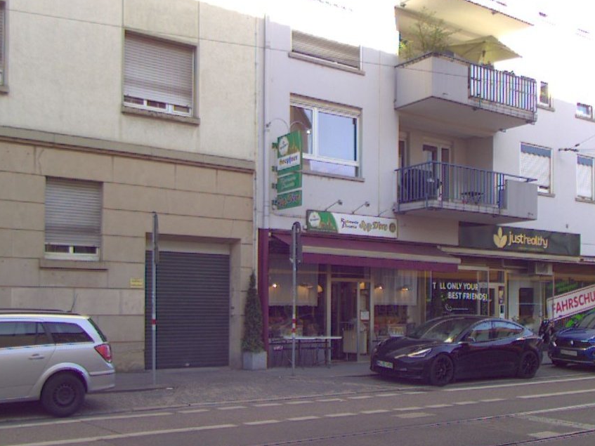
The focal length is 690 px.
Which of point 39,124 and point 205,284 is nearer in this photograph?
point 39,124

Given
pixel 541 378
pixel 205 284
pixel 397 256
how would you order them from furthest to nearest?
1. pixel 397 256
2. pixel 205 284
3. pixel 541 378

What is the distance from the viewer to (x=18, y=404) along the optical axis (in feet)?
33.8

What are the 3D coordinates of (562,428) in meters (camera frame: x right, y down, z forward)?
(3.22, 2.40, 8.27)

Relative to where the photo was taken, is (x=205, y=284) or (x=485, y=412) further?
(x=205, y=284)

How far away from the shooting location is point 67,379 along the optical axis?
1017 centimetres

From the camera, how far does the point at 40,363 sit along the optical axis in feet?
32.4

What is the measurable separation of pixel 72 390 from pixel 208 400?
2199 mm

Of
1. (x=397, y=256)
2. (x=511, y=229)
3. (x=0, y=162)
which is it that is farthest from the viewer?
(x=511, y=229)

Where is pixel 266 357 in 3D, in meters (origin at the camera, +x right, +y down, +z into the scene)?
(-0.78, 3.24, 17.13)

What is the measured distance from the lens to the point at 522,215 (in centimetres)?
2077

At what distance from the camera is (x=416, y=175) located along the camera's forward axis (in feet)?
60.5

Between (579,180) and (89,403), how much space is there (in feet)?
64.2

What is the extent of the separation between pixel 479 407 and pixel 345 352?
9.82 meters

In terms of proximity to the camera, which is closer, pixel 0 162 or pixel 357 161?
pixel 0 162

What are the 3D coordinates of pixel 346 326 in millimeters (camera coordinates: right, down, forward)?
(1394, 2836, 19576)

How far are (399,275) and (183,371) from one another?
325 inches

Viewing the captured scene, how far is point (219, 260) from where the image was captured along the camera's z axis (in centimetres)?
1649

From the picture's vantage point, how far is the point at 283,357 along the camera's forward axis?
17.4 meters

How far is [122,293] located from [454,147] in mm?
12422

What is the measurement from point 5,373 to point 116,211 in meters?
5.68

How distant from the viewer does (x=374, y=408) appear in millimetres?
9781

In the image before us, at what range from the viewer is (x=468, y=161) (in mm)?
22487
